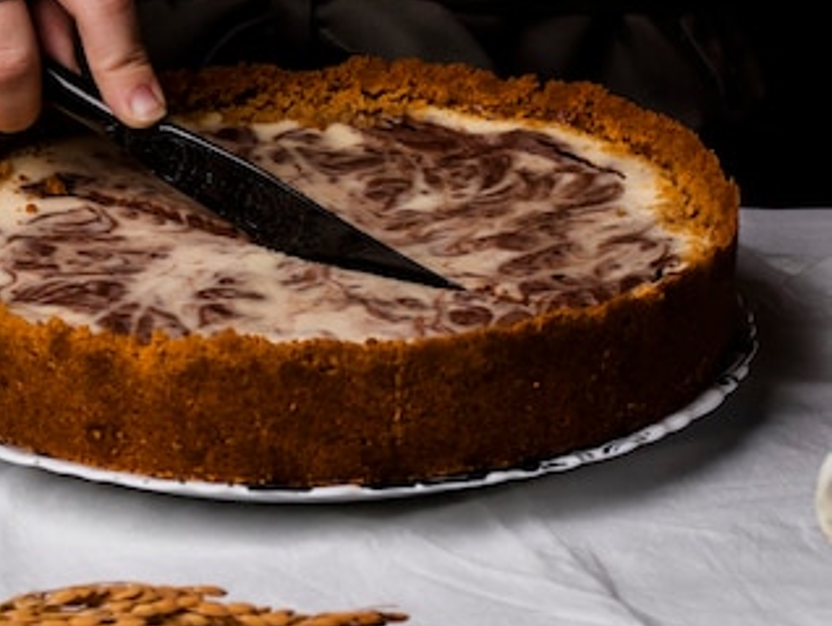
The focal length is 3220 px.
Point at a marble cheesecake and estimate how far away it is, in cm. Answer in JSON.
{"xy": [307, 341], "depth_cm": 88.0}
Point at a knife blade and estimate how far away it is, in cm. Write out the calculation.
Pixel: (234, 187)
Edge pixels: (45, 82), (459, 286)
Size in the image = sqrt((459 - 45)**2 + (286 - 82)**2) = 462 px
Real size ~ 14.1 cm
Depth = focal length * real size / size in the image = 3220 * 14.1 / 462 = 98.3 cm
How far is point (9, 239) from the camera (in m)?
0.992
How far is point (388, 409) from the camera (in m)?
0.882
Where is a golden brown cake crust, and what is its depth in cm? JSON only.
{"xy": [346, 381], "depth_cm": 87.6}
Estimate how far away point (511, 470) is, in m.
0.899
